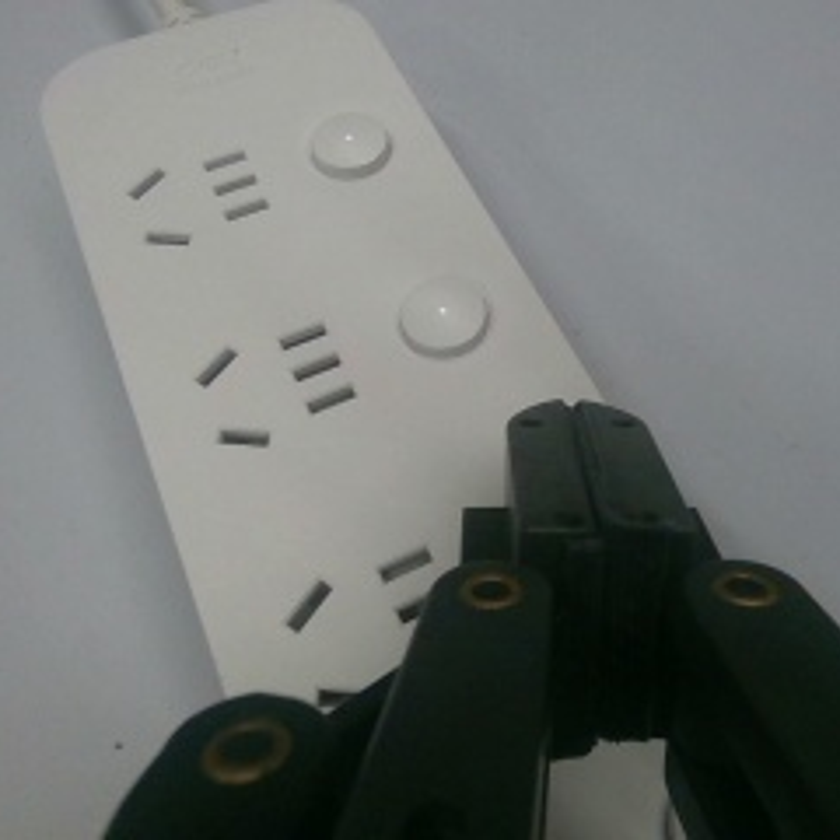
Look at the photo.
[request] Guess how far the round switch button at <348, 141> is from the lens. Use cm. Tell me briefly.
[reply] From the viewpoint of this photo, the round switch button at <348, 141> is 13.5 centimeters away.
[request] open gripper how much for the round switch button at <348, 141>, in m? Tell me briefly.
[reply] The real-world width of the round switch button at <348, 141> is close to 0.014 meters.
